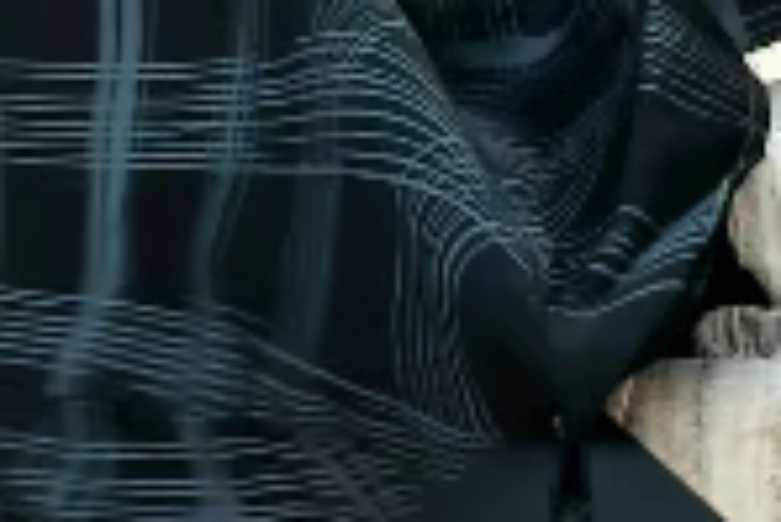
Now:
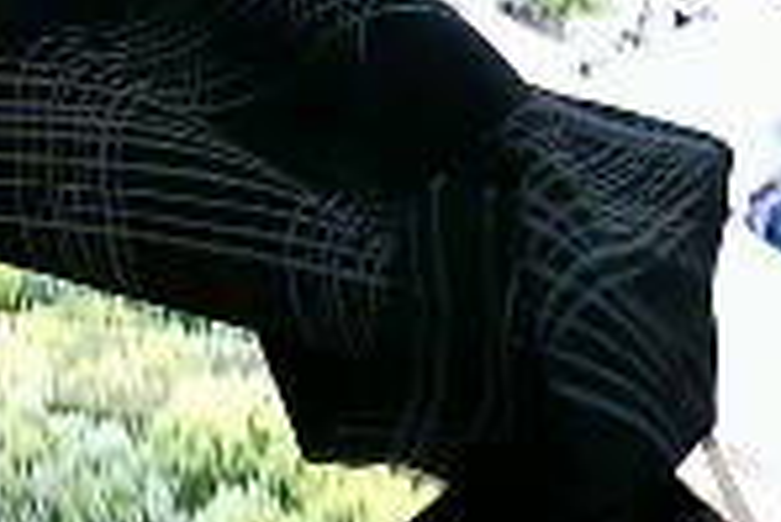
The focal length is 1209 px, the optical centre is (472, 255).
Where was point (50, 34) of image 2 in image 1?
out of view
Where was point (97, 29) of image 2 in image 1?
out of view
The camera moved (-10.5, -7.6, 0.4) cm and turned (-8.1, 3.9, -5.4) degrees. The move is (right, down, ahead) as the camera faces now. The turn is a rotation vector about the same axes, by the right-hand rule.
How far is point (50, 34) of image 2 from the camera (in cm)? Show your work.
Same point in image 1: out of view, so can't triangulate
Depth ~ 17.2 cm
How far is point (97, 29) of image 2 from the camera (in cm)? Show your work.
Same point in image 1: out of view, so can't triangulate
Depth ~ 17.5 cm
